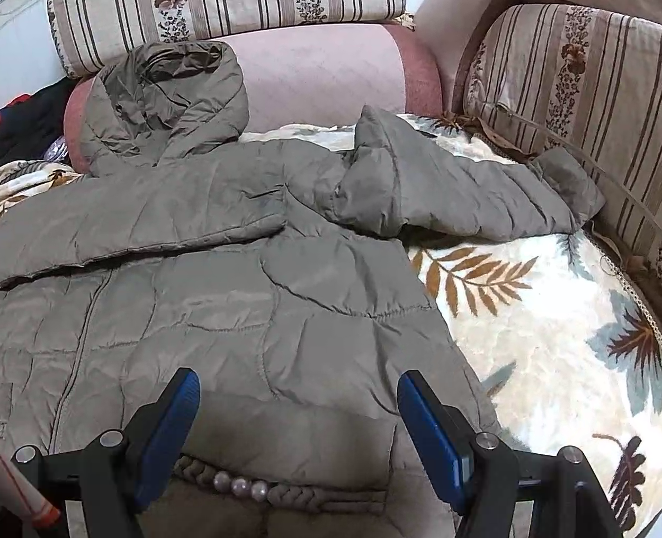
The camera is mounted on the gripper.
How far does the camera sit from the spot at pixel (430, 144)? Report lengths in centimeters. 37.1 cm
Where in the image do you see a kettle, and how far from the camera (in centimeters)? No kettle in this image
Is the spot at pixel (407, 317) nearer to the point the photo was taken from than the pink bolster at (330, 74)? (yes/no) Yes
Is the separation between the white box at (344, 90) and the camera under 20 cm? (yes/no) Not found
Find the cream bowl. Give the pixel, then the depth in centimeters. No cream bowl in view
